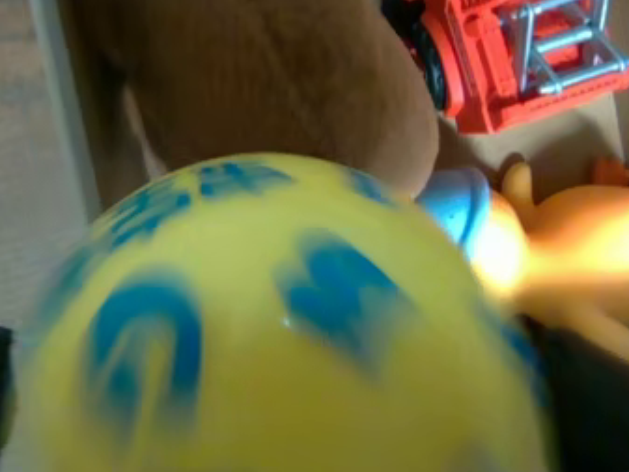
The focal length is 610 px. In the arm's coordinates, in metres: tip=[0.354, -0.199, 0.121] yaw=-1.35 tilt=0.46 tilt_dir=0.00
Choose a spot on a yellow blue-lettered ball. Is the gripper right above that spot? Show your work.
Yellow blue-lettered ball: at (271, 340)
Spot straight below the gripper: (259, 360)
Error right in the image ≈ -0.001 m
Error up in the image ≈ 0.012 m
Image right, in the arm's axes = (cos(yaw), sin(yaw)) = (cos(-1.35), sin(-1.35)) = (0.219, -0.976)
Image up, in the arm's axes = (-sin(yaw), cos(yaw)) = (0.976, 0.219)
Move = error right · image right + error up · image up = -0.001 · (0.219, -0.976) + 0.012 · (0.976, 0.219) = (0.011, 0.004) m
New position = tip + move = (0.354, -0.199) + (0.011, 0.004) = (0.365, -0.195) m
Distance to move = √(0.011² + 0.004²) = 0.012 m
Lined up (within 0.02 m)? 0.012 < 0.02, so yes
